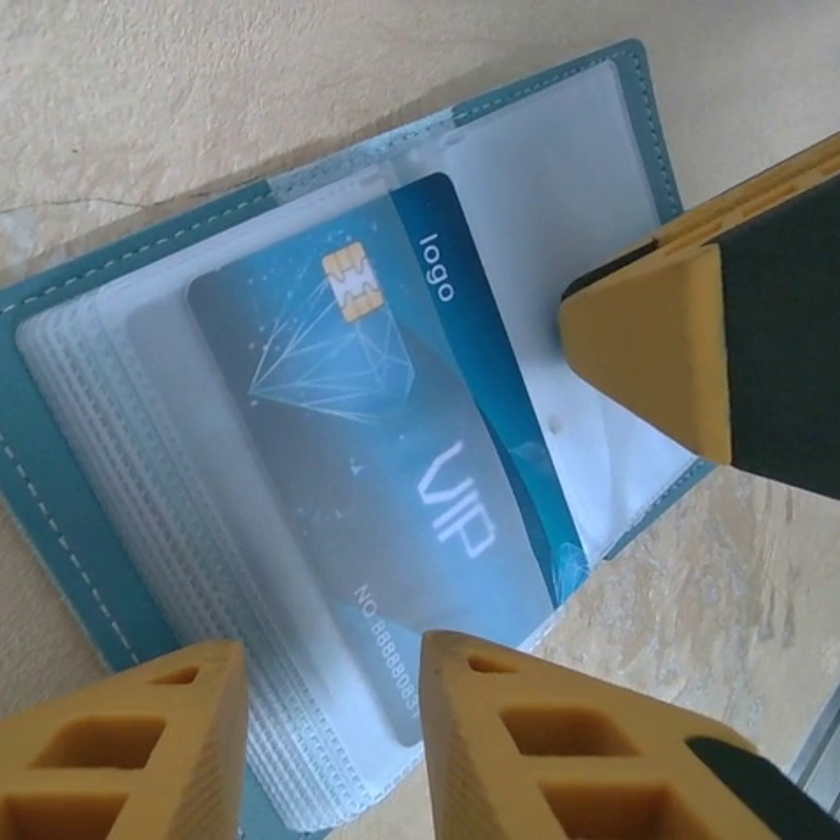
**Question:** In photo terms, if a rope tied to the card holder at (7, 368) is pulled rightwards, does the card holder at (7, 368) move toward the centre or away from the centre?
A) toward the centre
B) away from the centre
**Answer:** A

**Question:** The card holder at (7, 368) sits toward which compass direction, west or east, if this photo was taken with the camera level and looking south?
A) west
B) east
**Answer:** B

